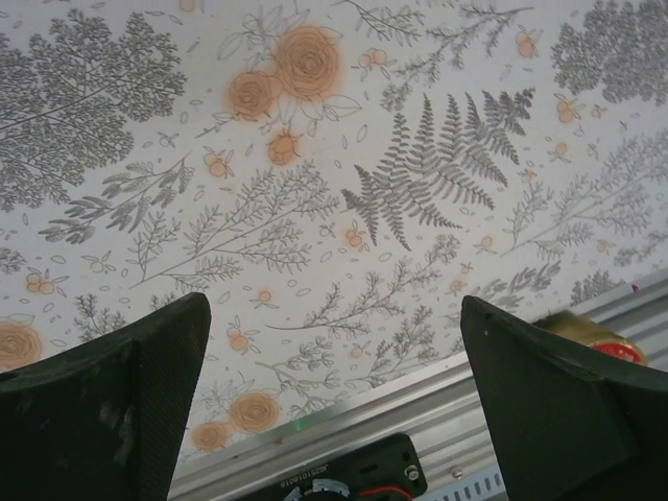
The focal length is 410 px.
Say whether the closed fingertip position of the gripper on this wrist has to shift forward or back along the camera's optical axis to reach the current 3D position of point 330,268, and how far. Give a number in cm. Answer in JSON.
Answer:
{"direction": "forward", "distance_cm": 15.8}

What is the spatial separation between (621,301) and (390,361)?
0.740 feet

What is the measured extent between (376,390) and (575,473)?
275 mm

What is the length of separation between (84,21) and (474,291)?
0.326 metres

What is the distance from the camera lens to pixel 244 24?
25.1cm

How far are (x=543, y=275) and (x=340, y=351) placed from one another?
18.1 cm

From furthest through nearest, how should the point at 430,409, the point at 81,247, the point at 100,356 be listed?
the point at 430,409, the point at 81,247, the point at 100,356

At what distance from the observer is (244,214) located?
0.936ft

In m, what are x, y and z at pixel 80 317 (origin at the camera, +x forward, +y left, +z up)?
(0.288, 0.177, -0.047)

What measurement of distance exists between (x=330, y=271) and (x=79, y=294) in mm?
177

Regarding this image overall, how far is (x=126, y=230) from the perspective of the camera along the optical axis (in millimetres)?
275

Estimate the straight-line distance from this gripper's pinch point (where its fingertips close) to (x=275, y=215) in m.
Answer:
0.152

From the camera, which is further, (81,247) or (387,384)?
(387,384)

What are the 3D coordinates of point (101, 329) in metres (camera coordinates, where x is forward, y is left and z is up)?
(0.293, 0.164, -0.056)

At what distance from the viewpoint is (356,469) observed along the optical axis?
35.6 centimetres

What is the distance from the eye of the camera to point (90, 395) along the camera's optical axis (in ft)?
0.233

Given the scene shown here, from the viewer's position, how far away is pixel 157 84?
0.253 metres

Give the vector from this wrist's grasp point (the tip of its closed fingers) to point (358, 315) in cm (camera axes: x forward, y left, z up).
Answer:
(17.4, -2.1, -3.2)

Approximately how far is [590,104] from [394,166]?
6.20 inches

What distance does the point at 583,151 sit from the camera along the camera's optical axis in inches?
12.35

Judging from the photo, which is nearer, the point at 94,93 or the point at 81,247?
the point at 94,93

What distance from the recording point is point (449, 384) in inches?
14.34

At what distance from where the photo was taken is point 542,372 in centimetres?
9.6

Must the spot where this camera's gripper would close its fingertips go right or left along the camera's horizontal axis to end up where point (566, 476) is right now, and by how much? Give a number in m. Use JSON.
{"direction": "right", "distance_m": 0.049}

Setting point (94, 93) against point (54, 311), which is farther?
point (54, 311)

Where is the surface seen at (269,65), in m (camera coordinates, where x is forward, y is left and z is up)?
(0.260, 0.038, 0.119)

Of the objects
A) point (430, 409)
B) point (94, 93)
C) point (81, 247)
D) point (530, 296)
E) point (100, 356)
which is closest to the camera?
point (100, 356)
